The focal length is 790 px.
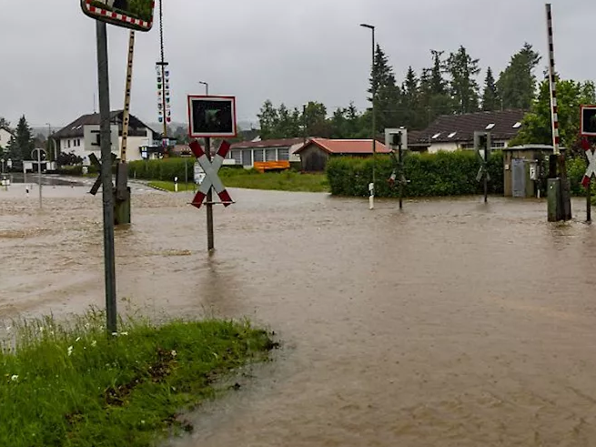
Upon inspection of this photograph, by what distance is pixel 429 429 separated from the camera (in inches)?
182

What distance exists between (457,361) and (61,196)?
35440 millimetres

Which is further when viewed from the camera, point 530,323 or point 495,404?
point 530,323

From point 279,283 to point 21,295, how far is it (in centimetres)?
314

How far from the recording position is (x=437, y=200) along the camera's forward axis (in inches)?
1227

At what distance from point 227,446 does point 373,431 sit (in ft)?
2.78

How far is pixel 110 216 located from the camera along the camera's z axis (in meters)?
5.93

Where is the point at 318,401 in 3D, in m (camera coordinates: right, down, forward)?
(0.14, 1.17, 5.24)

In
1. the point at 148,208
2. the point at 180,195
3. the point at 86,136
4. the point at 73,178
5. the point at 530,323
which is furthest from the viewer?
the point at 73,178

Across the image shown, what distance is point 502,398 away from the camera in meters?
5.12

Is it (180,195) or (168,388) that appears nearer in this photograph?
(168,388)

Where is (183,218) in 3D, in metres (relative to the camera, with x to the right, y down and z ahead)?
(-3.24, -0.14, 22.90)

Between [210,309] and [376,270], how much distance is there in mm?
3346

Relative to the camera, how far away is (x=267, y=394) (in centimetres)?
541

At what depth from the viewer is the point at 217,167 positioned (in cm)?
1386

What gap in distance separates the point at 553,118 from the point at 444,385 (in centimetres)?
1460

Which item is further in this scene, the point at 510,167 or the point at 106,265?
the point at 510,167

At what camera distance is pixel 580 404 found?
4936 millimetres

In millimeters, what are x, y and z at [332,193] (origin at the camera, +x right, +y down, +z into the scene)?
(1688, -1445, 37885)

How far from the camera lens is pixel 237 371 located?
5.92m

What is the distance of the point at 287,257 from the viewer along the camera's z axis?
13.1m

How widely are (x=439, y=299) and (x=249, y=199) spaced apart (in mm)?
26687

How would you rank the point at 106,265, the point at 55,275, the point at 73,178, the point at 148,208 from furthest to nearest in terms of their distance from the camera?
the point at 73,178
the point at 148,208
the point at 55,275
the point at 106,265
